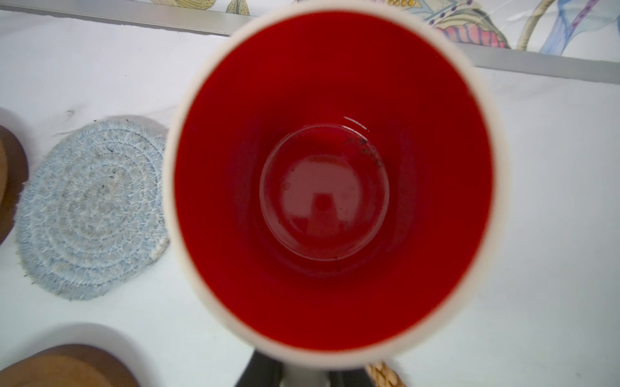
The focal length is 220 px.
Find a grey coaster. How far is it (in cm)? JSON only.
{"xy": [89, 216], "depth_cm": 13.5}
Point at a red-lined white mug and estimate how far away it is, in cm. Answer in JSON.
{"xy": [321, 294], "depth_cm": 7.9}
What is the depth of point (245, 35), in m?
0.06
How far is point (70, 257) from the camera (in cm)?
13.1
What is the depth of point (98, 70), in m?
0.17
